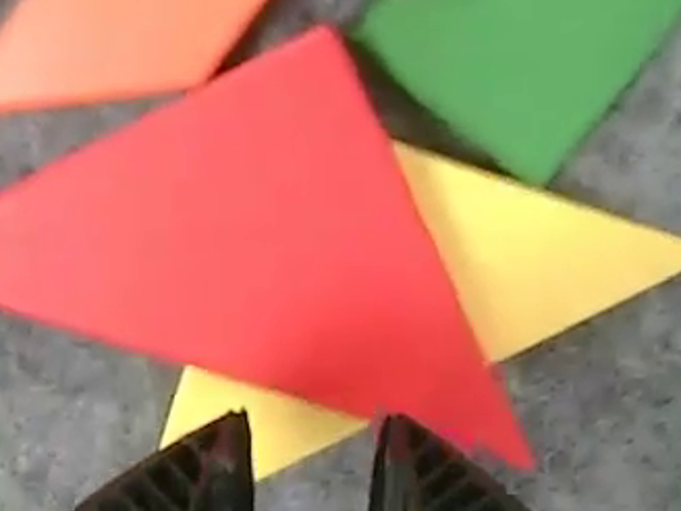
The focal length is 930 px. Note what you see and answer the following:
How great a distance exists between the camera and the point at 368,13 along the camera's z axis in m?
0.130

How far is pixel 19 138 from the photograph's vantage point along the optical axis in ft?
0.448

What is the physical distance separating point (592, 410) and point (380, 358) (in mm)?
44

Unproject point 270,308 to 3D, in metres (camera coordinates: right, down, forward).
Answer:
(-0.010, 0.007, 0.127)

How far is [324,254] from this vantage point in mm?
127

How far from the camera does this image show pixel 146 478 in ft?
0.356

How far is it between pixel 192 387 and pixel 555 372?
2.30 inches

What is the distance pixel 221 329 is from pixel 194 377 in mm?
15

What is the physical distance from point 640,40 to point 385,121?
0.037 metres

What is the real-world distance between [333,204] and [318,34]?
0.072ft

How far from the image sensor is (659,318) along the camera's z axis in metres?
0.151

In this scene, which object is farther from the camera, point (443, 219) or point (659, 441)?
point (659, 441)

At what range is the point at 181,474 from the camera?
11.2 cm

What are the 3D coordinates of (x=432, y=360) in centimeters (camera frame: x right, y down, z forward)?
(1.3, 1.5, 13.2)

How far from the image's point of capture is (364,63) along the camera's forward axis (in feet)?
0.454

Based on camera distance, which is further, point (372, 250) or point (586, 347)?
point (586, 347)

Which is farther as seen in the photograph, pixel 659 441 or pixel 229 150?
pixel 659 441

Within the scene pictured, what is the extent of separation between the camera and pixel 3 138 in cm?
13.6

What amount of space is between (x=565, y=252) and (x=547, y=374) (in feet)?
0.081

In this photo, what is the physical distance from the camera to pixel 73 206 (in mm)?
122

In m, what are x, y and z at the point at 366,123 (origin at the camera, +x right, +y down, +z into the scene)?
(0.003, -0.017, 0.124)
